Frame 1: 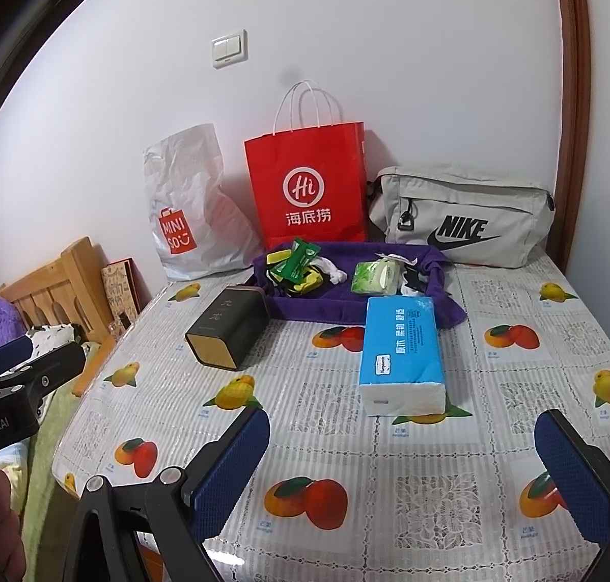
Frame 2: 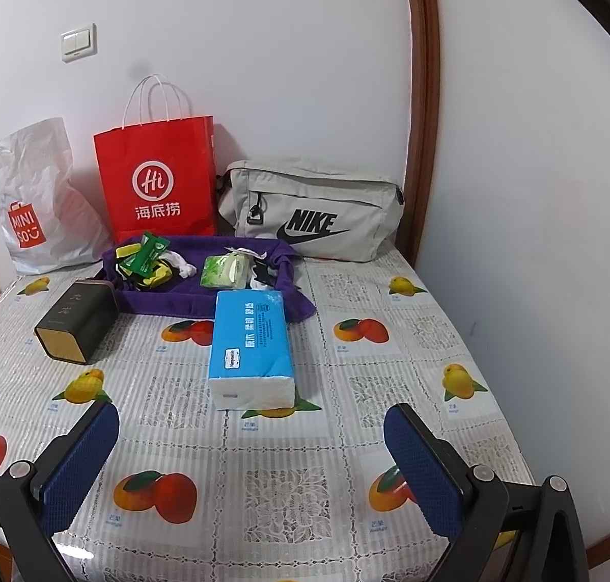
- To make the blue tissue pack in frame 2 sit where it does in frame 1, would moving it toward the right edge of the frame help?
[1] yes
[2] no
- [1] yes
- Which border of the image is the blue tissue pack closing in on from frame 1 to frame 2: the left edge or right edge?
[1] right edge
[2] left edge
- [2] left edge
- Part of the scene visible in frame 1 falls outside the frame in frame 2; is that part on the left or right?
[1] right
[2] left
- [2] left
